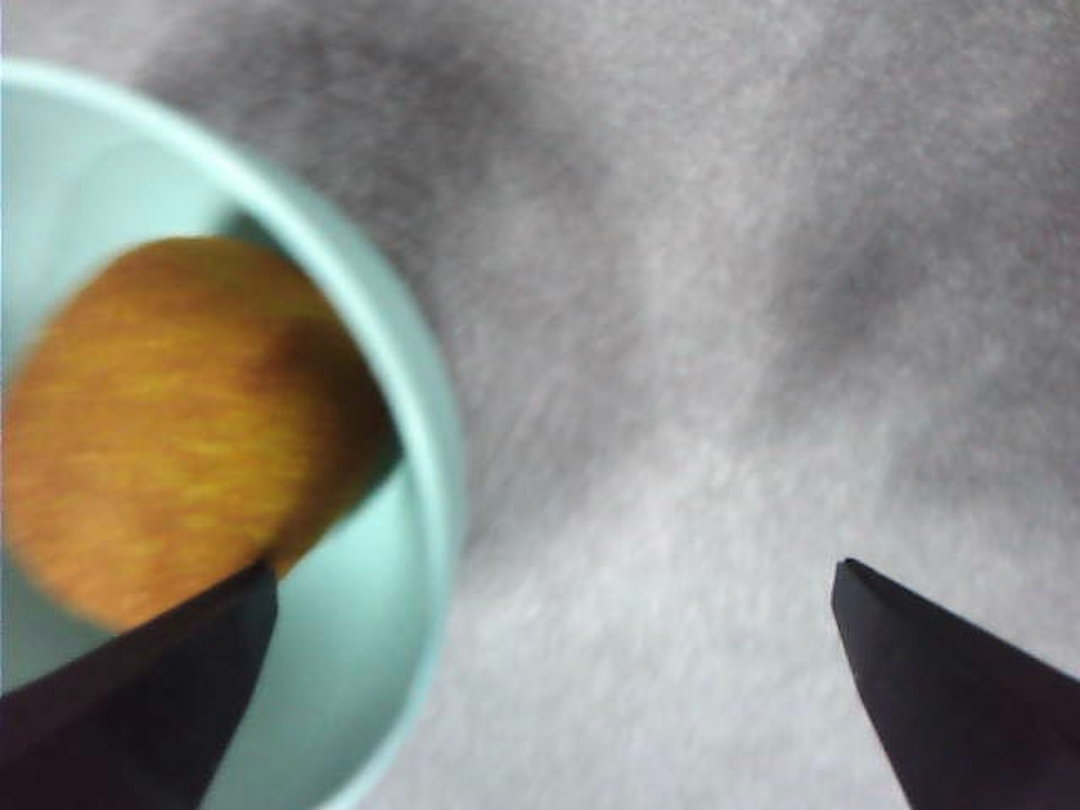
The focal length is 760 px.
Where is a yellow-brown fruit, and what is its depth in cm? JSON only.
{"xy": [178, 422], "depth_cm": 10.8}
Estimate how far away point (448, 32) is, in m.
0.134
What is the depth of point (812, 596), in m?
0.147
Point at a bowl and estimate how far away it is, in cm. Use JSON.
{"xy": [432, 491], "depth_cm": 9.5}
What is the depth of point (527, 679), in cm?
16.4
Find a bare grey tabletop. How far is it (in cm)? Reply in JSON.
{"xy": [728, 338], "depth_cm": 13.8}
